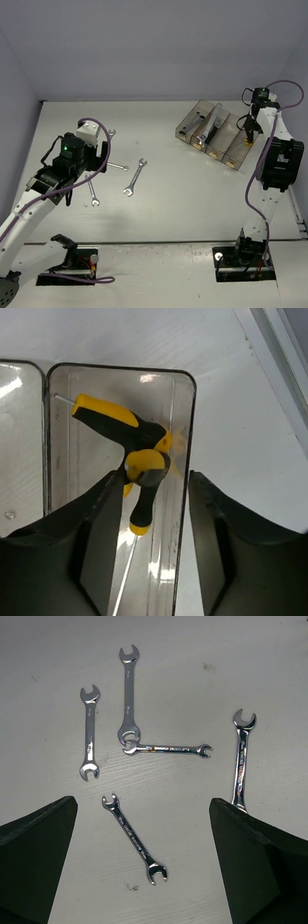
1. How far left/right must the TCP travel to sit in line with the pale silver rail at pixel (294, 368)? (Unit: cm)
10.7 cm to the right
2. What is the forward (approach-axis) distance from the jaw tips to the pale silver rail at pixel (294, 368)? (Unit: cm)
10.9 cm
